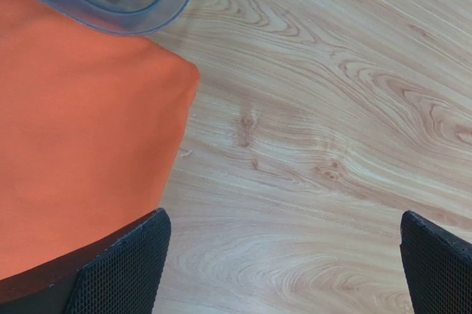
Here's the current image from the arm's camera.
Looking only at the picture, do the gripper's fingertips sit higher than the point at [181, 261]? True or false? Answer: true
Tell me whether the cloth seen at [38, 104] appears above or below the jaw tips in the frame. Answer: above
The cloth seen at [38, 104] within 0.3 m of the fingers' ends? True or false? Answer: true
